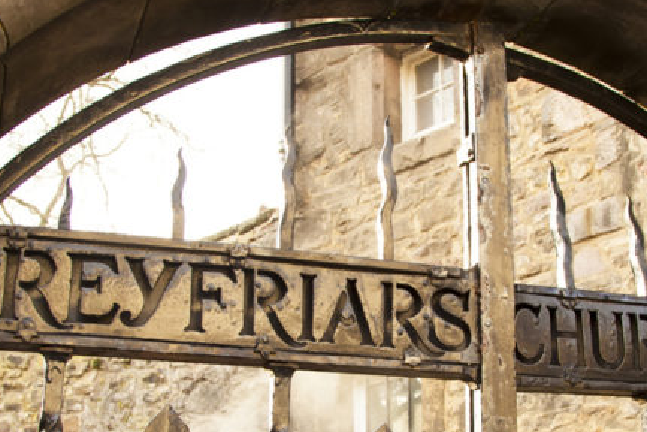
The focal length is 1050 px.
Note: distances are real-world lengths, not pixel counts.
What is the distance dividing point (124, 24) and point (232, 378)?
6.08m

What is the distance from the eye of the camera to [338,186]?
774cm

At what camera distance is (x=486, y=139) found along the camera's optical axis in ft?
8.12

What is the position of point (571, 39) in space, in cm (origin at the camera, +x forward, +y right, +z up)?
(267, 63, 44)

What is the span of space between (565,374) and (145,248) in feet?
3.39

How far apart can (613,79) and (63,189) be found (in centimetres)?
142

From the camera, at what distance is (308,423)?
7348mm

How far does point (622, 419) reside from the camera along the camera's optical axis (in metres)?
5.41

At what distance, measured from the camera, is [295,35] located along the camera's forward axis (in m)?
2.49

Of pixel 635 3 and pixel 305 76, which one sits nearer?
pixel 635 3

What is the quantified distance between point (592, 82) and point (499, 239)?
2.02 feet

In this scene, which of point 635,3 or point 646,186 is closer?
point 635,3

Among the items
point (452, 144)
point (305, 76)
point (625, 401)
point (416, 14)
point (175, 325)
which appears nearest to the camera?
point (175, 325)

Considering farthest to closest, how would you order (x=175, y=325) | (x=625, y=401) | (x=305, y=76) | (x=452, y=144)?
(x=305, y=76) > (x=452, y=144) > (x=625, y=401) > (x=175, y=325)

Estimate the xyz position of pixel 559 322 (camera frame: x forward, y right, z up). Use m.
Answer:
(2.52, 0.58, -0.26)

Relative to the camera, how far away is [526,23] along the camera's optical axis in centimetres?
262

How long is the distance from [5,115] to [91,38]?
0.77 ft

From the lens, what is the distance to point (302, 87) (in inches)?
325

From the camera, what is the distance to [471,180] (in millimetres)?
2448

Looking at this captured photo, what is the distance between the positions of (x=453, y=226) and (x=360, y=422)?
1573 millimetres

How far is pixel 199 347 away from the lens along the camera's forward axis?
86.2 inches

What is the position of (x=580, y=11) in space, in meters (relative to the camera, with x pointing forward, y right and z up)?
(2.57, 0.62, 0.49)

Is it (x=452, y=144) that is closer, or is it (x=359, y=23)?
(x=359, y=23)
